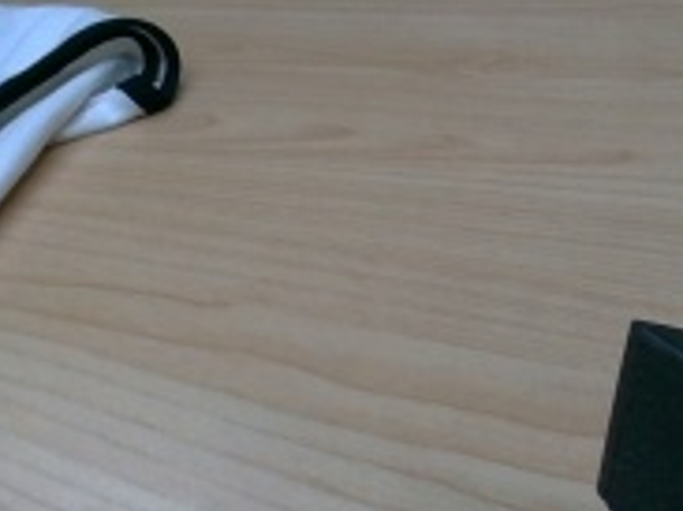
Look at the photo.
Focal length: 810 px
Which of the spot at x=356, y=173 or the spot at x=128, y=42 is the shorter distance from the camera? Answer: The spot at x=356, y=173
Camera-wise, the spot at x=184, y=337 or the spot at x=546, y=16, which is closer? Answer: The spot at x=184, y=337
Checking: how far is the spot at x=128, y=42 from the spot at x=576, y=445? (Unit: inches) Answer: 8.7 in
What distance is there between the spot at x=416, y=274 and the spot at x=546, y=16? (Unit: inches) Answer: 7.0 in
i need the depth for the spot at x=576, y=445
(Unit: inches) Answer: 6.5 in
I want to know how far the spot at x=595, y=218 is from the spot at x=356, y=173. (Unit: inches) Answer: 2.7 in
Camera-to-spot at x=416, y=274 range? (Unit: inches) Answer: 8.3 in
